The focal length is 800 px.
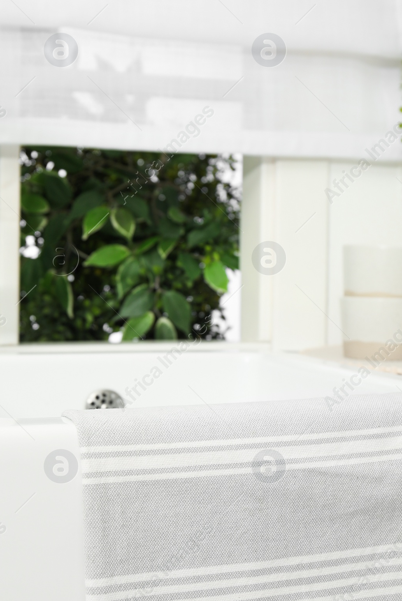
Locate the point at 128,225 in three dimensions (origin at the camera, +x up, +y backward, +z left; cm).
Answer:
(13, -146, 13)

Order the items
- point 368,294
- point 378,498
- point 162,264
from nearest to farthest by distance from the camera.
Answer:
point 378,498 < point 368,294 < point 162,264

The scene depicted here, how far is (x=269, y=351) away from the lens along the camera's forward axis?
119cm

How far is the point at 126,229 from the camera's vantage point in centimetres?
145

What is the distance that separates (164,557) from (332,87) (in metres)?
0.88

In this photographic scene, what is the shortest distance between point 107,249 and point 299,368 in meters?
0.66

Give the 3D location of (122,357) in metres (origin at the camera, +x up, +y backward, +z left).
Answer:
(-0.07, -1.00, 0.10)

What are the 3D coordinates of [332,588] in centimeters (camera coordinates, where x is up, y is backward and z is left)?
(-19, -51, -8)

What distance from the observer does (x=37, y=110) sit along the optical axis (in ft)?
3.47

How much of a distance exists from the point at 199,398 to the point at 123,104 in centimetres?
41

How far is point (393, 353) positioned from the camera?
3.20 feet

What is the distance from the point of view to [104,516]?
455mm

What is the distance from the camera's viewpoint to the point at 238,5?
113 cm

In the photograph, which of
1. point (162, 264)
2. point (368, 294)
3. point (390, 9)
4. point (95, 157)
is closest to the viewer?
point (368, 294)

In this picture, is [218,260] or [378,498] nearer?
[378,498]

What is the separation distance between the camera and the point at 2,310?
1098 mm

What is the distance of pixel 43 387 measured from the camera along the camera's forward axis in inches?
37.3

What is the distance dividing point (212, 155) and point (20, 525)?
153cm

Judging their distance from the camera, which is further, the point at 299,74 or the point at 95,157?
the point at 95,157

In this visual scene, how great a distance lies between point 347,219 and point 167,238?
432mm

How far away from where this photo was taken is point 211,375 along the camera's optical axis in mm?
1018

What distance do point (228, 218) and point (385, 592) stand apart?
142 cm

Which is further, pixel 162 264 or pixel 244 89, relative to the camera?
pixel 162 264
